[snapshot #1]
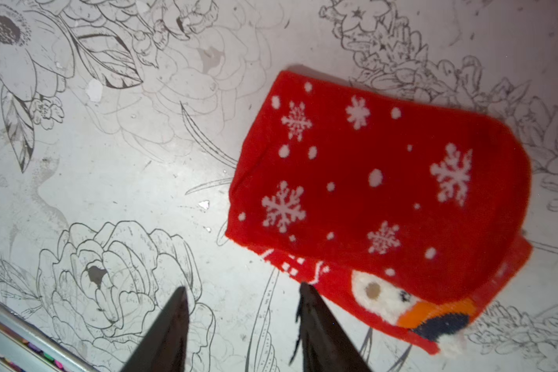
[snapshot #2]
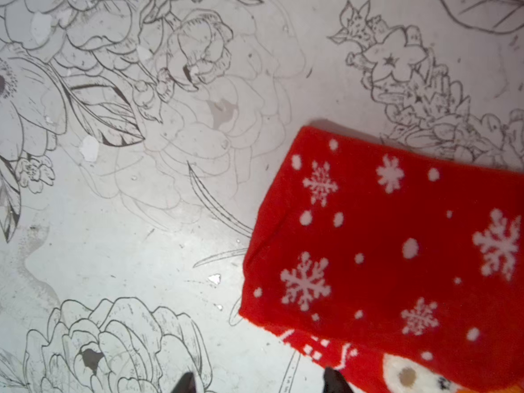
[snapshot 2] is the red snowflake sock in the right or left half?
right
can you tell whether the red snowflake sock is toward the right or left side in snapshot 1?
right
